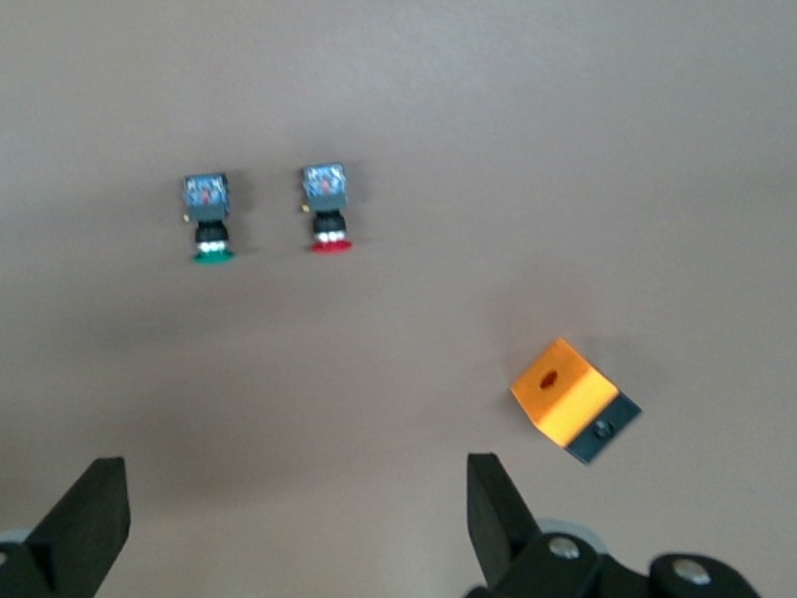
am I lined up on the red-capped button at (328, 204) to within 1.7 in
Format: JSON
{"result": false}
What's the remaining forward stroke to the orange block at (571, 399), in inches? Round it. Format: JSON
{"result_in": 13}
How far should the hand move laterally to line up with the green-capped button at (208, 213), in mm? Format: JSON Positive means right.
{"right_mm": -96}
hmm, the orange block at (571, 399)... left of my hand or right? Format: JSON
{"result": "right"}
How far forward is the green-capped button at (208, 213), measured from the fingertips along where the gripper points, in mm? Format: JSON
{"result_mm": 347}
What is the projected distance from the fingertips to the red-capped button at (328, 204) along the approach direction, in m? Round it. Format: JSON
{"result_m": 0.35}
